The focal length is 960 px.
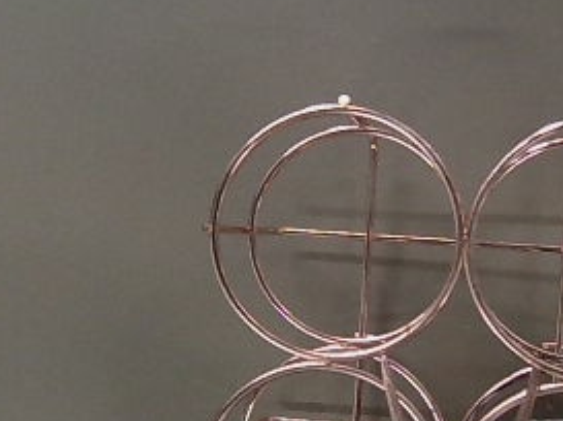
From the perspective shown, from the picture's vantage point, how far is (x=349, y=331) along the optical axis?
0.45m

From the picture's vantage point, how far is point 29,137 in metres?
0.48

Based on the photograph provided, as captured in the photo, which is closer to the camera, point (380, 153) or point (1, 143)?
point (380, 153)

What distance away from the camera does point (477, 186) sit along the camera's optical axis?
441 millimetres

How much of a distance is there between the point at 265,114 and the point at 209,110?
0.088ft

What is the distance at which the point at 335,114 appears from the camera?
45.4cm

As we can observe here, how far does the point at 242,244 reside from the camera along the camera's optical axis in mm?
458

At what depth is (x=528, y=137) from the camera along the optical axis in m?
0.43

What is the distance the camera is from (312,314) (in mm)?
449

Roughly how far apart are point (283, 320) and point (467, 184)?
106 millimetres

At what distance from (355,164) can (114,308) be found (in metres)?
0.14

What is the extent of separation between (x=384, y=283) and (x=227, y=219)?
0.08 m

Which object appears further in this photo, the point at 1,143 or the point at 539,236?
the point at 1,143

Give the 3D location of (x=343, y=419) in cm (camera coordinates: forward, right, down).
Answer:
(44.2, 2.9, 9.8)

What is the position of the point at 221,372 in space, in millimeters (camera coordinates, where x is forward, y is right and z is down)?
(453, -29, 77)

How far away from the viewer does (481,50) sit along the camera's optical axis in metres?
0.45

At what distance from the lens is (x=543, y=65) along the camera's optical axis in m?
0.44

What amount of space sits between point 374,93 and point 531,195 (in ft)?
0.28

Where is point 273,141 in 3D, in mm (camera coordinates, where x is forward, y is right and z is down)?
(460, -4, -32)

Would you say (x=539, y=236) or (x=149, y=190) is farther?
(x=149, y=190)

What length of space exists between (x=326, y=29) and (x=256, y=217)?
93 mm
